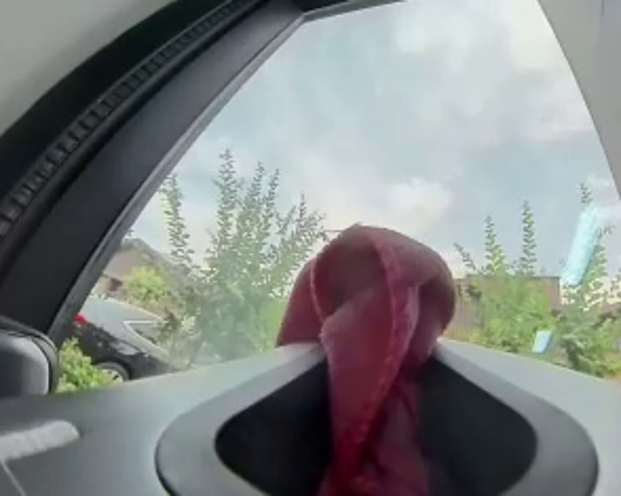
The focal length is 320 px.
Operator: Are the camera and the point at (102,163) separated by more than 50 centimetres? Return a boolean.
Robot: False
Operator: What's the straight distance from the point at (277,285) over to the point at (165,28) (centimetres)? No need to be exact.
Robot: 296 centimetres.
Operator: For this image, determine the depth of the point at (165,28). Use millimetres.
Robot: 324 millimetres.
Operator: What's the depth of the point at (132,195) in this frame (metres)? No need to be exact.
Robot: 0.31 metres.
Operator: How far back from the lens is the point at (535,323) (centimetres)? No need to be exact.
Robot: 172 centimetres.
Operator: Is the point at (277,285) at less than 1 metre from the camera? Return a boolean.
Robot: False
